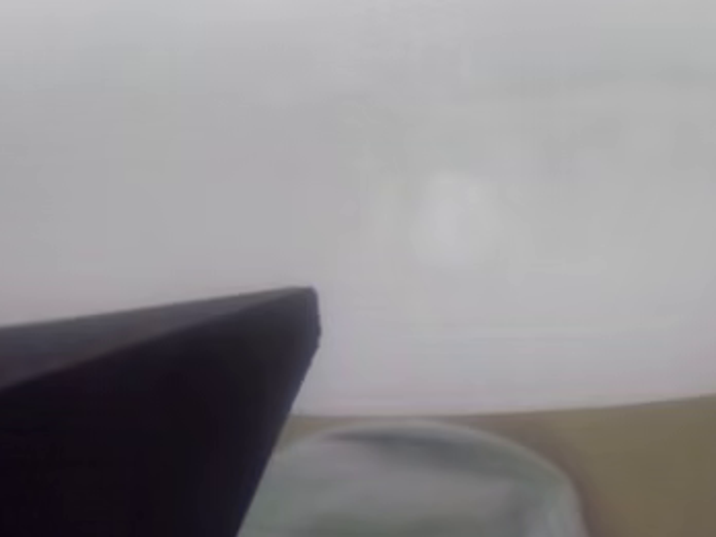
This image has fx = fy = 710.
Question: Is pixel <682, 486> further back in the scene than pixel <56, 262>?
Answer: no

Question: In the actual world, pixel <408, 391> is how far from pixel <359, 490> in cm?
Answer: 5.2

Question: What's the camera depth reading for pixel <342, 449> in cm?
Answer: 30.3

Question: Please report the distance between the lens and pixel <408, 391>. [cm]
Answer: 31.6

